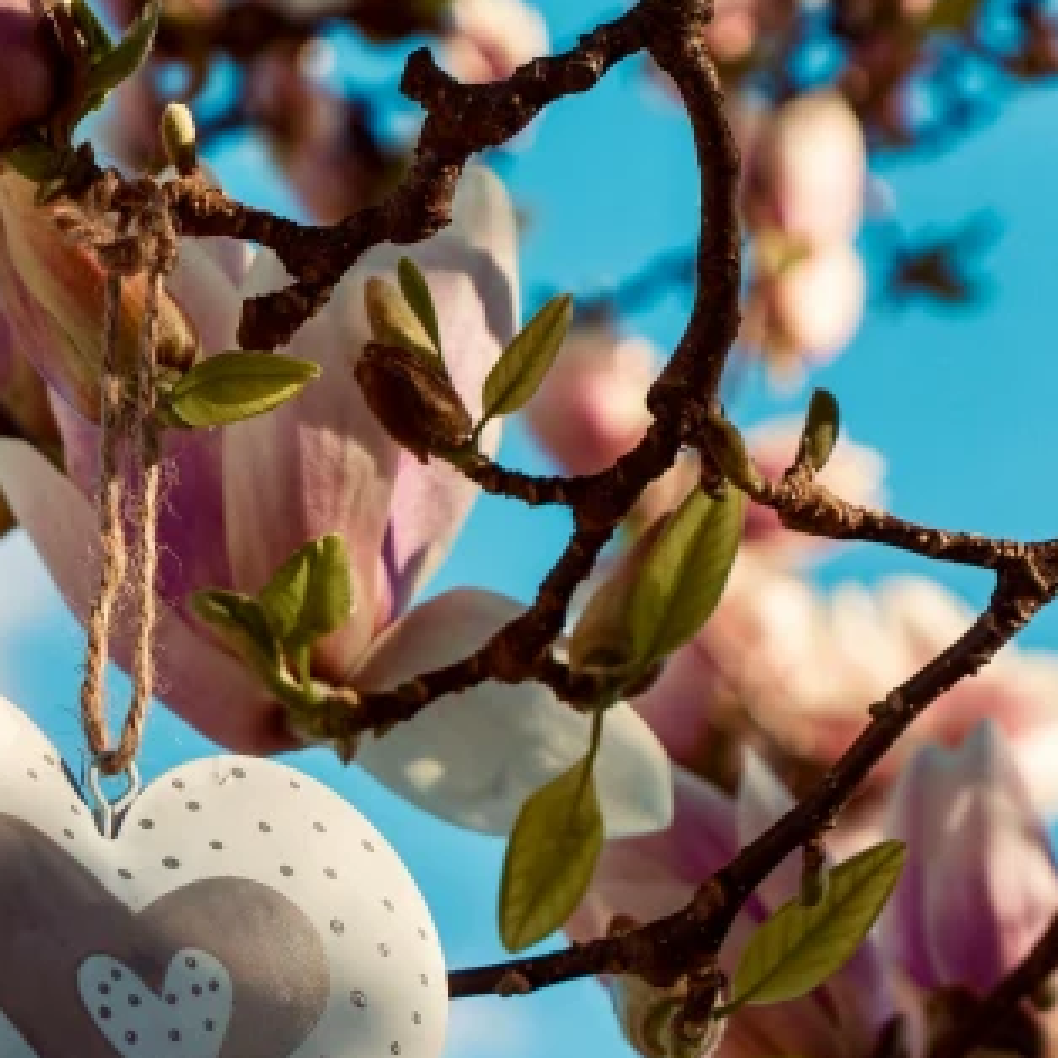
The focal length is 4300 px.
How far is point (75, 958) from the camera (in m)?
0.553
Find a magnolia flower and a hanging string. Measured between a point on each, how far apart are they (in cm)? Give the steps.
Magnolia flower: pixel (372, 520), depth ≈ 63.8 cm
Hanging string: pixel (126, 527), depth ≈ 61.0 cm
Offset in the image plane ≈ 3.6 cm
Depth offset = 63.8 - 61.0 = 2.8 cm
Straight-line distance = √(offset in the image plane² + depth offset²) = √(3.6² + 2.8²) = 4.6 cm
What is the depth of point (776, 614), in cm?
90.0
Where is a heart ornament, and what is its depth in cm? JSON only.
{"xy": [92, 982], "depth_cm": 55.3}
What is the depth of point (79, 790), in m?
0.566
